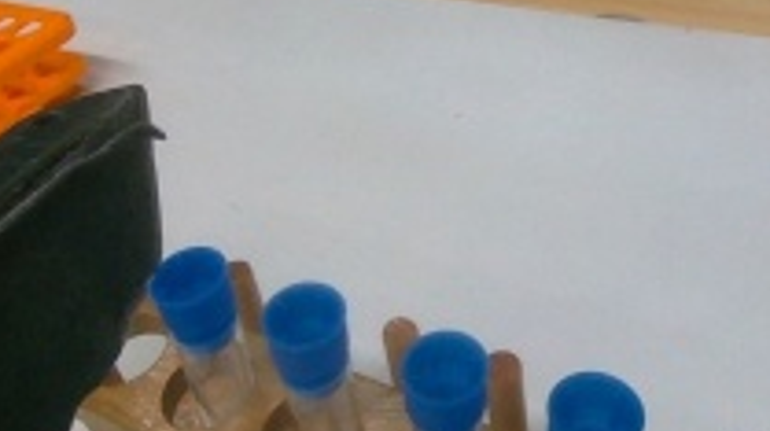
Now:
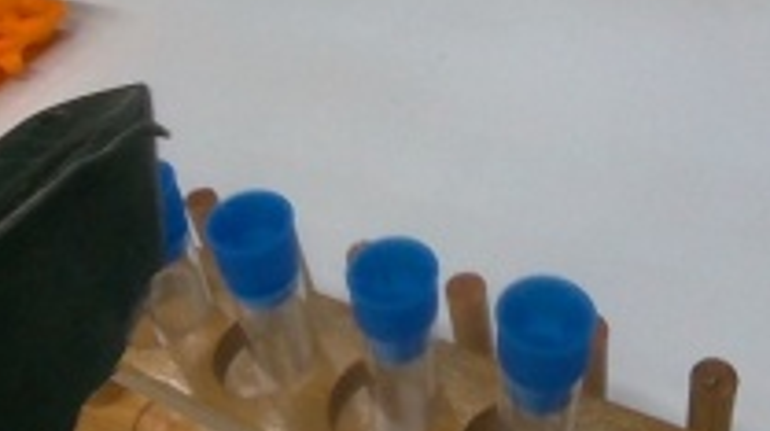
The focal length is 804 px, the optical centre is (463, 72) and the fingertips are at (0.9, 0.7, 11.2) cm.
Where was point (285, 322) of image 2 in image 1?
[334, 410]
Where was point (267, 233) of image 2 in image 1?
[319, 326]
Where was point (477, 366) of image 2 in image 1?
out of view
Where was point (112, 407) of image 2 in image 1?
out of view
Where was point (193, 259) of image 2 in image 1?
[239, 339]
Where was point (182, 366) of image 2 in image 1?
out of view
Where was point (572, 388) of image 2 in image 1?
out of view
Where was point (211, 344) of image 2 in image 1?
[257, 427]
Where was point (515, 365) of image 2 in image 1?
out of view
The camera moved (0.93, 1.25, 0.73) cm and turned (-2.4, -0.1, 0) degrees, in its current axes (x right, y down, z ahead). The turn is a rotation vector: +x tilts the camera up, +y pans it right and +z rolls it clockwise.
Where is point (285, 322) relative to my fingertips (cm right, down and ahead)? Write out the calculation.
In image 1: (334, 410)
Lens distortion: small
With the camera's turn undone = (334, 410) rotated by (2.4, 0.1, 0) degrees = (338, 371)
Shift in x = 338 - 285 = 53 px
Pixels from centre = 338 - 463 = -125 px
Depth = (focal length * move right - pixels from centre * move ahead) / shift = (804 * 0.93 - (-125) * 0.73) / 53 = (747.72 - (-91.25)) / 53 = 838.97 / 53 = 15.8 cm
Right of the camera = (x - centre x) * depth / focal length = (285 - 463) * 15.8 / 804 = -3.5 cm
Down from the camera = (y - centre y) * depth / focal length = (322 - 72) * 15.8 / 804 = 4.9 cm
Offset = (right, down, depth) - fingertips = (-3.5, 4.9, 15.8) - (0.9, 0.7, 11.2) = (-4.4, 4.2, 4.6) cm
If I closed now, would that point be between the fingertips? no
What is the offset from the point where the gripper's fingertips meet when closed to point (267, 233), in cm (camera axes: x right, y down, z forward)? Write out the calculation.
In image 1: (319, 326)
Lens distortion: small
With the camera's turn undone = (319, 326) rotated by (2.4, 0.1, 0) degrees = (322, 289)
Shift in y = 289 - 233 = 56 px
Pixels from centre = 289 - 72 = 217 px
Depth = (focal length * move down - pixels from centre * move ahead) / shift = (804 * 1.25 - 217 * 0.73) / 56 = (1005 - 158.41) / 56 = 846.59 / 56 = 15.1 cm
Right of the camera = (x - centre x) * depth / focal length = (267 - 463) * 15.1 / 804 = -3.7 cm
Down from the camera = (y - centre y) * depth / focal length = (233 - 72) * 15.1 / 804 = 3.0 cm
Offset = (right, down, depth) - fingertips = (-3.7, 3.0, 15.1) - (0.9, 0.7, 11.2) = (-4.6, 2.3, 3.9) cm
If I closed now, would that point be between the fingertips? no
